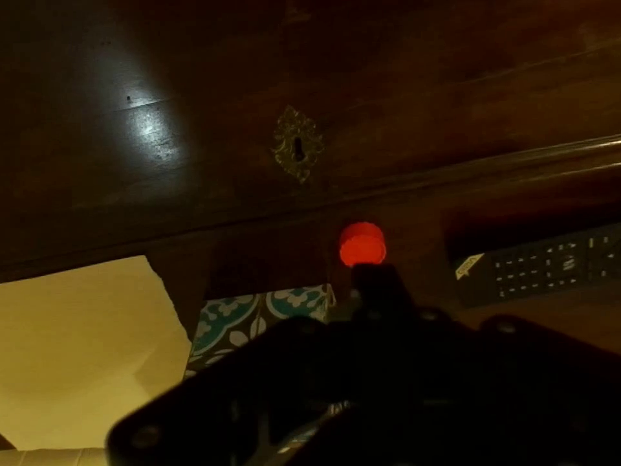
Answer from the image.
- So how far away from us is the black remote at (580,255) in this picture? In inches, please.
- 12.2 in
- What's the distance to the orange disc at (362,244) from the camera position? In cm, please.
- 33.2 cm
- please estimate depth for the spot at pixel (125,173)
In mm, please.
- 321 mm
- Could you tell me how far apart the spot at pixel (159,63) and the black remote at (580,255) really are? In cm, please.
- 28.5 cm
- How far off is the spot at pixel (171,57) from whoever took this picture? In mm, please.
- 272 mm
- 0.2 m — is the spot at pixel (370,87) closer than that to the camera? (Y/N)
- N
